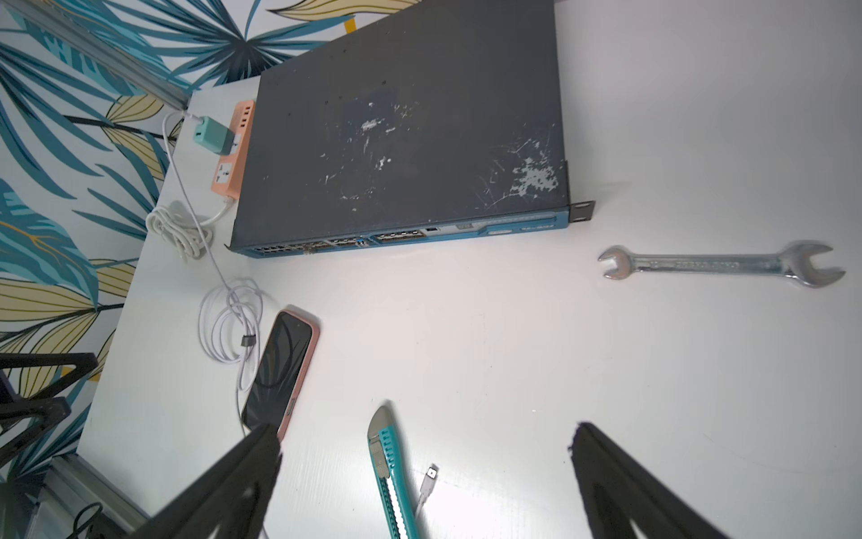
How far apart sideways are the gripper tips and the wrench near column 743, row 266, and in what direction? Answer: Maybe 25.1 centimeters to the right.
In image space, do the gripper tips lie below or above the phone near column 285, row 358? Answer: In the photo, the gripper tips are below the phone near column 285, row 358.
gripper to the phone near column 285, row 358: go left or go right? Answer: Should be left.
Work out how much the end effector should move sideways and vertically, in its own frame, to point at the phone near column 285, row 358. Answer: The sideways and vertical offset from the gripper's axis to the phone near column 285, row 358 is 18.2 centimeters to the left and 18.7 centimeters down.
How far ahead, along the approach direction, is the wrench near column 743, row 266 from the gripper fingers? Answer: 15.3 centimeters or so.
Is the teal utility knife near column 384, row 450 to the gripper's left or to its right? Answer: I'd say left.
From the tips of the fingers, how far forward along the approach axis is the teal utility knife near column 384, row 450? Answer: 13.7 centimeters forward.
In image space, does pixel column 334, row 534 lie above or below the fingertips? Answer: In the 2D image, pixel column 334, row 534 is below the fingertips.
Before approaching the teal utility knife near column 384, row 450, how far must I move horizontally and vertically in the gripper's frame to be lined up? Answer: Go 4.3 centimeters to the left and 21.0 centimeters down.
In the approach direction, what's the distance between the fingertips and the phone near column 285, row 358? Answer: I'd say 23.7 centimeters.
